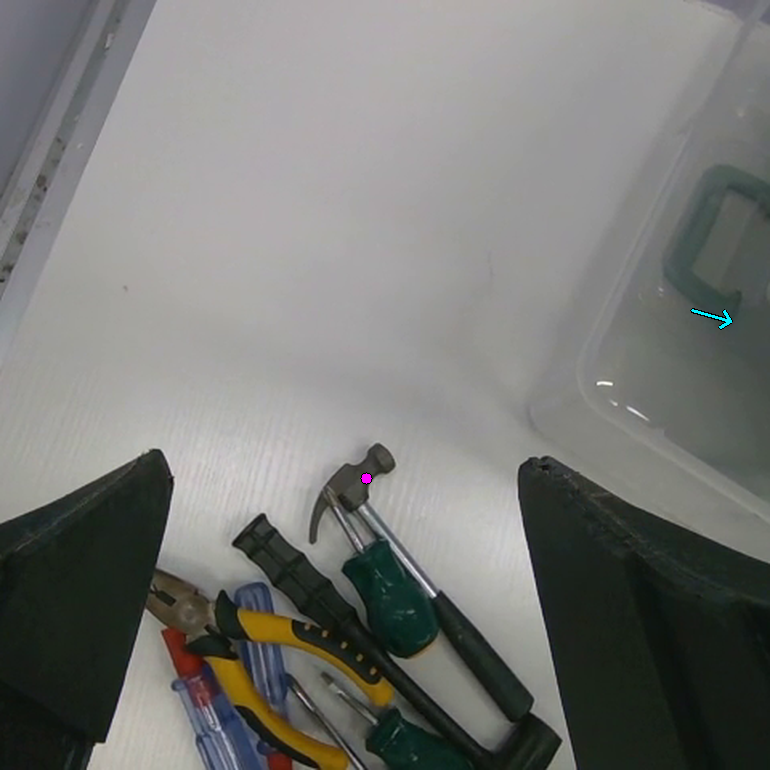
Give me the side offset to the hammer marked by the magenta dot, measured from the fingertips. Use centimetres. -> The lateral move that lines the hand up with the hammer marked by the magenta dot is 0.3 cm to the right.
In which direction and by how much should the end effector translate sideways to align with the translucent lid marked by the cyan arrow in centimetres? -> With respect to the gripper tips, the lateral displacement of the translucent lid marked by the cyan arrow is 25.2 cm to the right.
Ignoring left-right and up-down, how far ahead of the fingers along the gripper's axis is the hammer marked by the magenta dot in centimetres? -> Projected onto the approach axis, the distance from the fingertips to the hammer marked by the magenta dot comes to 10.6 cm.
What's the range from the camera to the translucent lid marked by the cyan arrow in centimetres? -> The camera sees the translucent lid marked by the cyan arrow at a depth of 42.8 cm.
